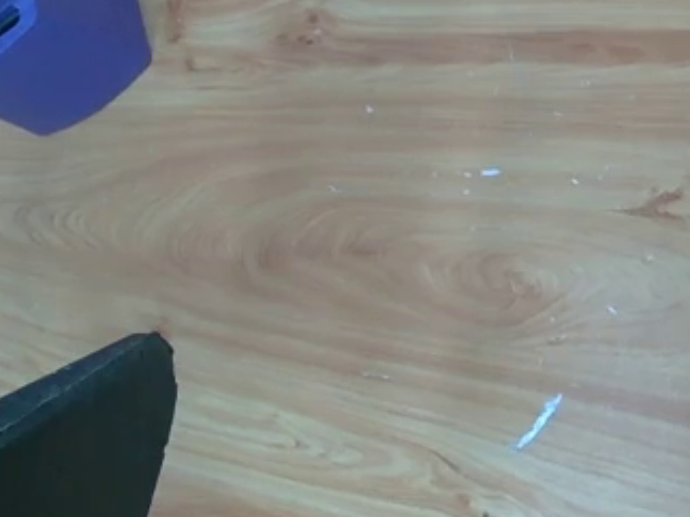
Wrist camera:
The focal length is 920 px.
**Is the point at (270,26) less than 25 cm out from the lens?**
No.

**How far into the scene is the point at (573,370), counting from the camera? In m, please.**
0.355 m.

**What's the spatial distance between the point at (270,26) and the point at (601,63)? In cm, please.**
17.5 cm.

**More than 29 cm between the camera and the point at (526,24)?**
Yes.

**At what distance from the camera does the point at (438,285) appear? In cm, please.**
39.4 cm.

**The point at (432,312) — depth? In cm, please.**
39.4 cm.

